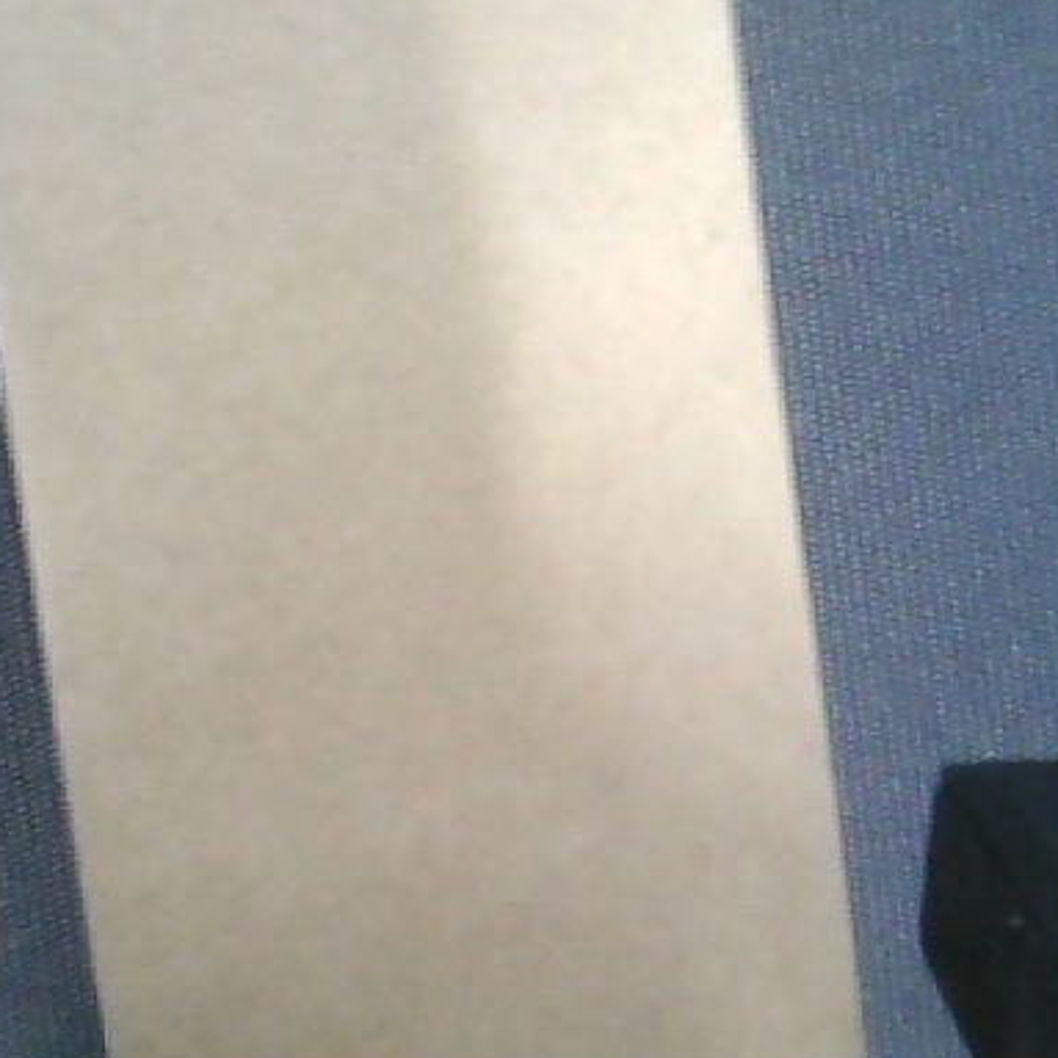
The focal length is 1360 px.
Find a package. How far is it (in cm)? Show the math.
Position in the image: (393, 495)
Opposite edges: (30, 570), (788, 470)
Size in pixels = √((788 - 30)² + (570 - 470)²) = 765 px
Actual size ≈ 5.5 cm
Distance = focal length × actual size / size in pixels = 1360 × 5.5 / 765 = 9.8 cm
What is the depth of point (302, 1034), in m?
0.096
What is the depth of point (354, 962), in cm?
9.6
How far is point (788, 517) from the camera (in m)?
0.098
